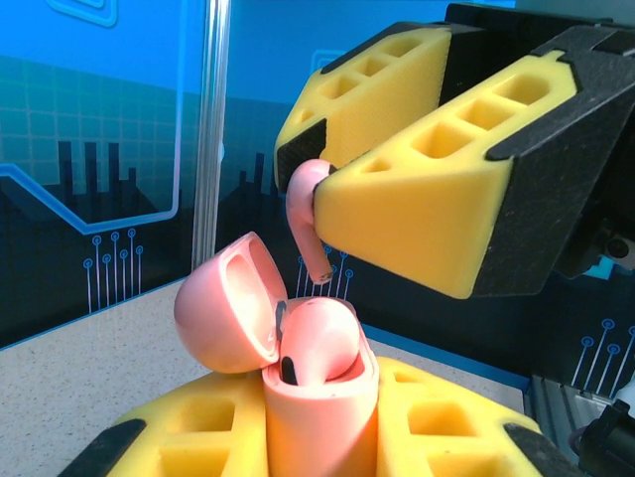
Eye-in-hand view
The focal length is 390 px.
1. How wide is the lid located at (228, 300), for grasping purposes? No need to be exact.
2 cm
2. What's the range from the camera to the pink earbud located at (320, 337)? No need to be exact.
7 cm
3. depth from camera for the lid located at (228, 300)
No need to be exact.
6 cm
